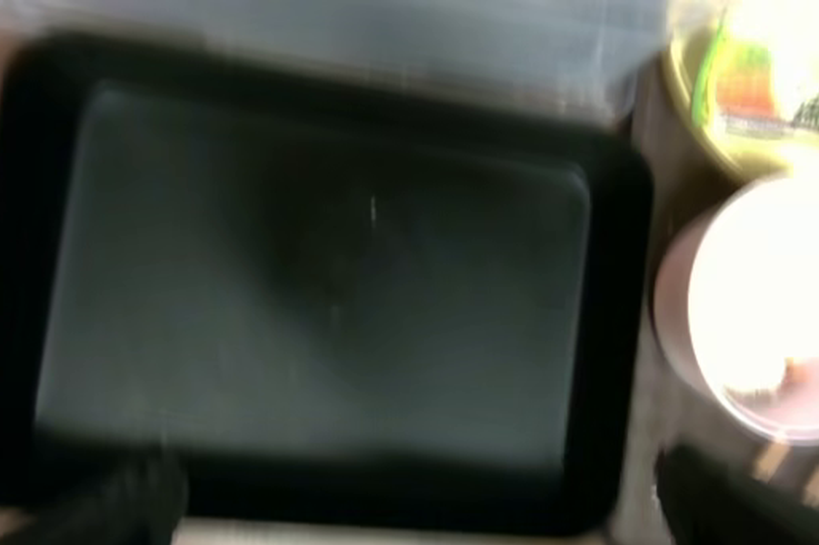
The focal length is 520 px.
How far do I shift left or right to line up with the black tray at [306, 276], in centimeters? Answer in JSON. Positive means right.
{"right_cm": -5.1}
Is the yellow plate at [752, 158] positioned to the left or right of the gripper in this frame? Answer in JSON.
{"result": "right"}
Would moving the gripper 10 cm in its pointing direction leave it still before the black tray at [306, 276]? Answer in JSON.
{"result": true}
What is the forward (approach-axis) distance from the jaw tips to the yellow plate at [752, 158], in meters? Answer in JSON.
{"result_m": 0.210}
